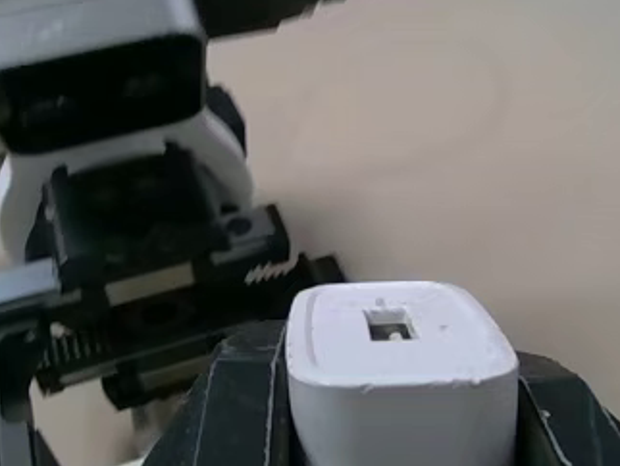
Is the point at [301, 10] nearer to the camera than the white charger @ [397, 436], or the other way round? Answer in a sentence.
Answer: I'd say the white charger @ [397, 436].
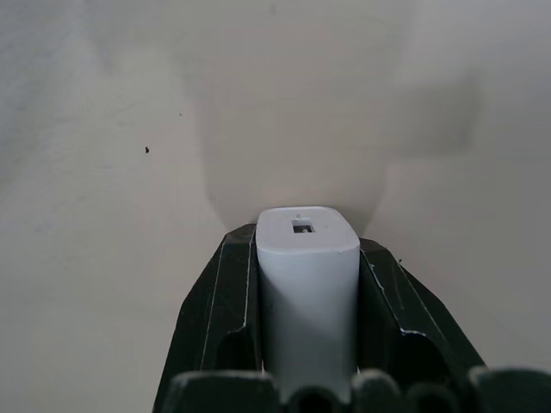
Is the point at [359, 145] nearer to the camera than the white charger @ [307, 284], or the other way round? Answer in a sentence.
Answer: I'd say the white charger @ [307, 284].
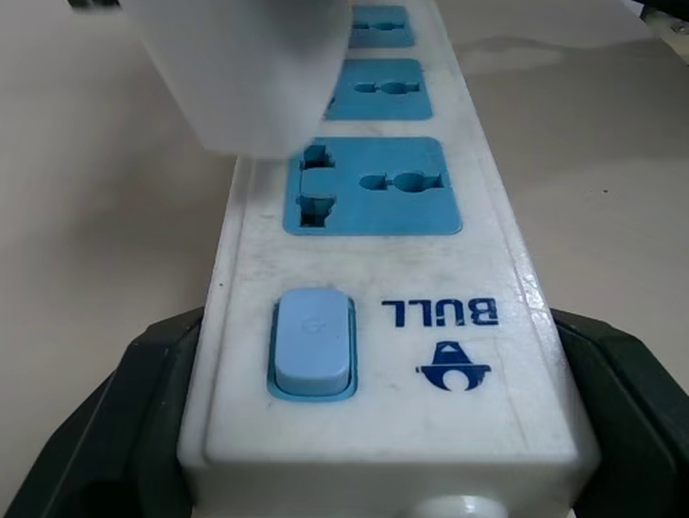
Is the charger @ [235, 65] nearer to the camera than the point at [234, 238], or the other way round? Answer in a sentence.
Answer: I'd say the charger @ [235, 65].
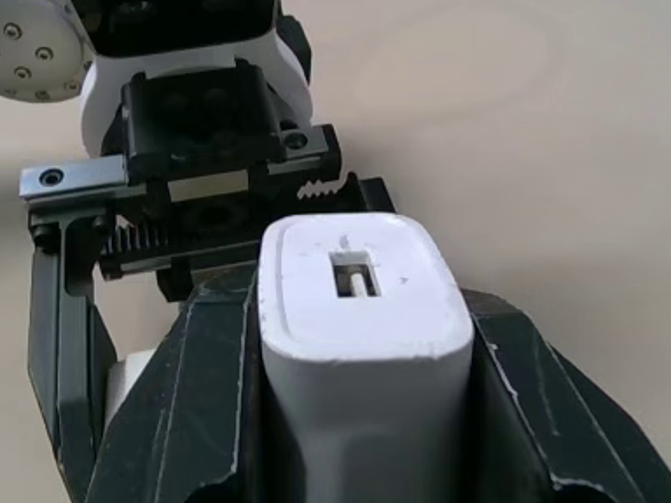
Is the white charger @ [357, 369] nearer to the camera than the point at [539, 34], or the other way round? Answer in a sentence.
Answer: I'd say the white charger @ [357, 369].
